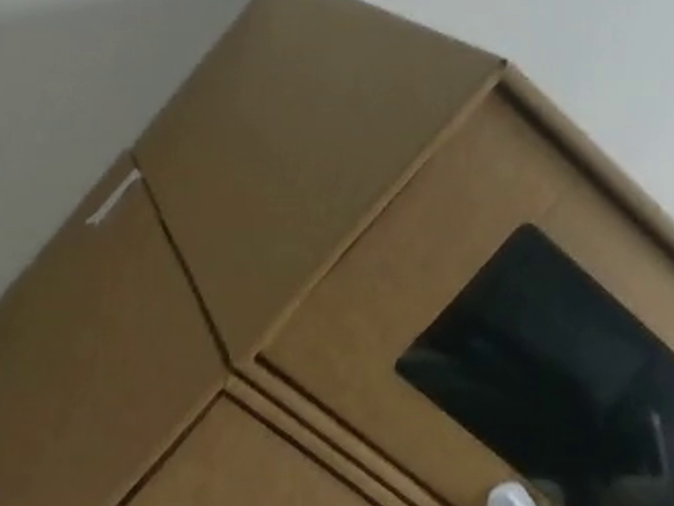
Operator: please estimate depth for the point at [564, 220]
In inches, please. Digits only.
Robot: 17.0
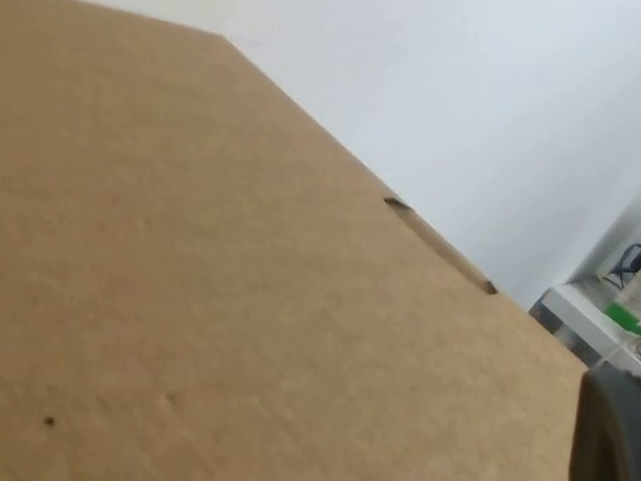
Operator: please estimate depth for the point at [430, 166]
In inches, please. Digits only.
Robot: 28.7
